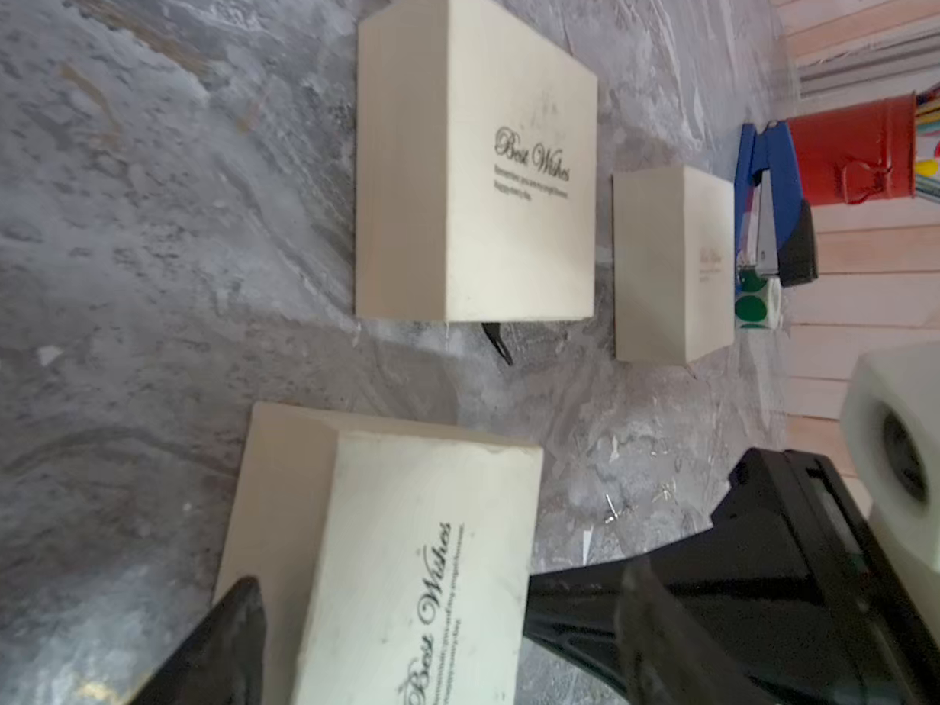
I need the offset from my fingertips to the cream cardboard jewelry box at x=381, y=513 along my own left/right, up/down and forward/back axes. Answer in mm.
left by 12, up by 5, forward by 13
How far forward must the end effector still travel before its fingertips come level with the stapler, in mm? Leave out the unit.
332
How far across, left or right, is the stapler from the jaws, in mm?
right by 267
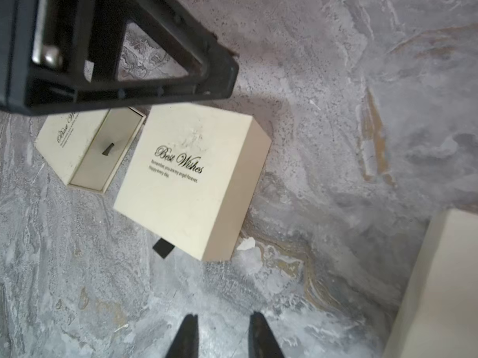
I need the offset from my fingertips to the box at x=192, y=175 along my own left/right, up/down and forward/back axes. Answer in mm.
left by 21, up by 21, forward by 77
